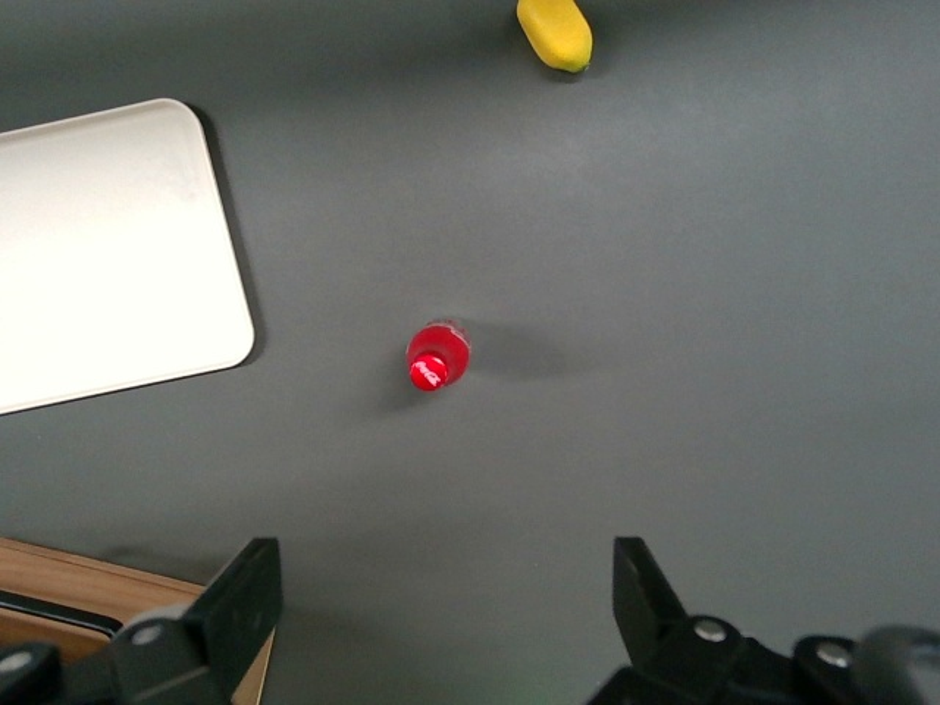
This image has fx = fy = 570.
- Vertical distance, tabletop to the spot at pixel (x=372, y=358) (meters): 0.000
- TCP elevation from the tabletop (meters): 0.442
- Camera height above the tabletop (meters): 0.588
